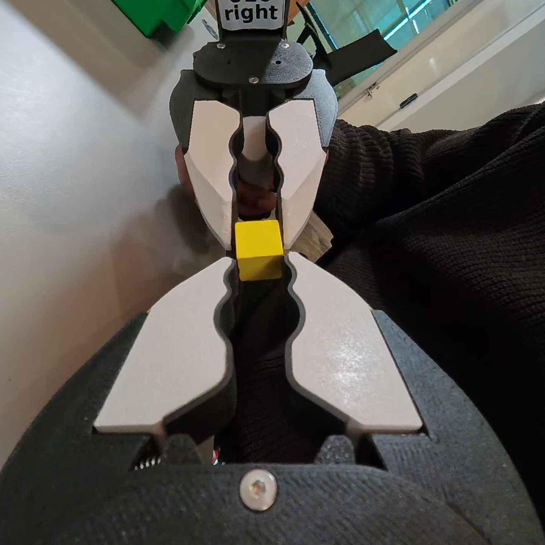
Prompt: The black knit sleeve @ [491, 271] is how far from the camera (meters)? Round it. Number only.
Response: 0.23

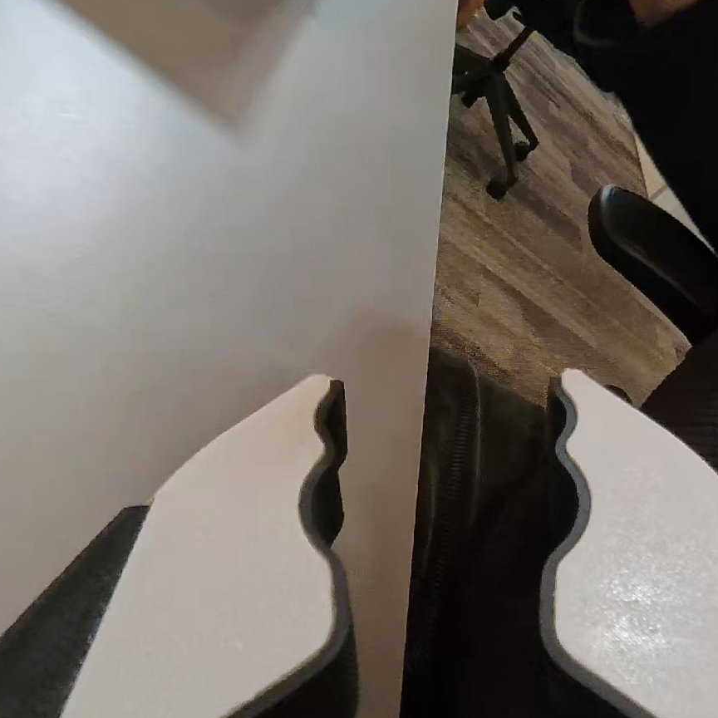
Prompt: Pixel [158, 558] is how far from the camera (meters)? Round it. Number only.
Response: 0.09

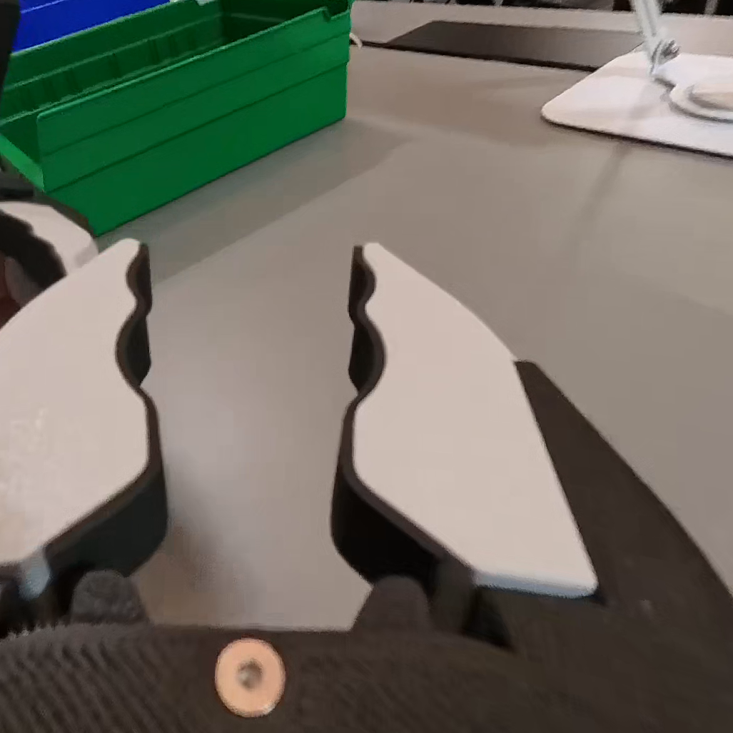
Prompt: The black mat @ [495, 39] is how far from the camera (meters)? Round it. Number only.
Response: 0.63

